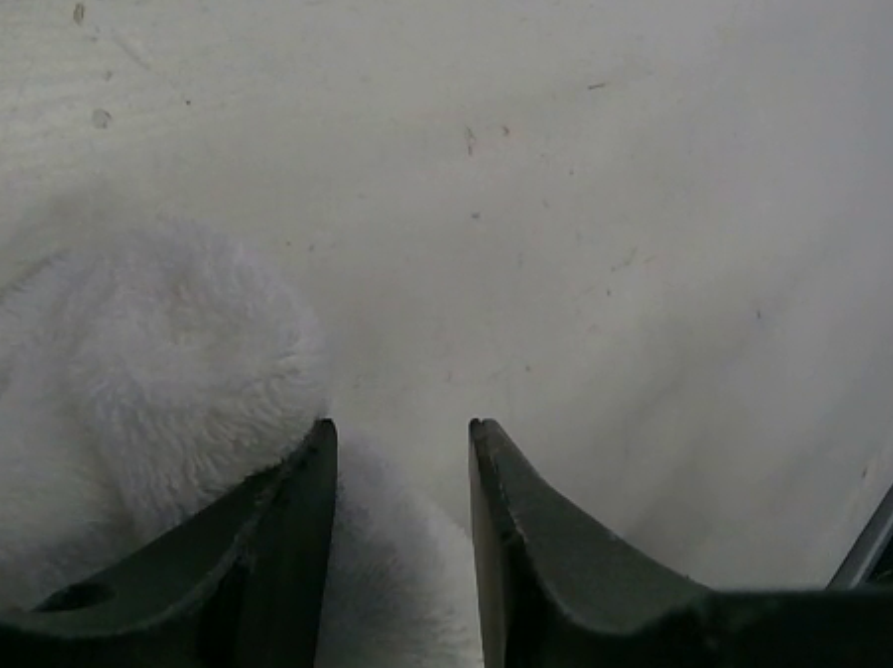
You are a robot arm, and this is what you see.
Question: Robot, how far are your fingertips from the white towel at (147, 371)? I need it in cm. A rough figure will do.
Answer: 5

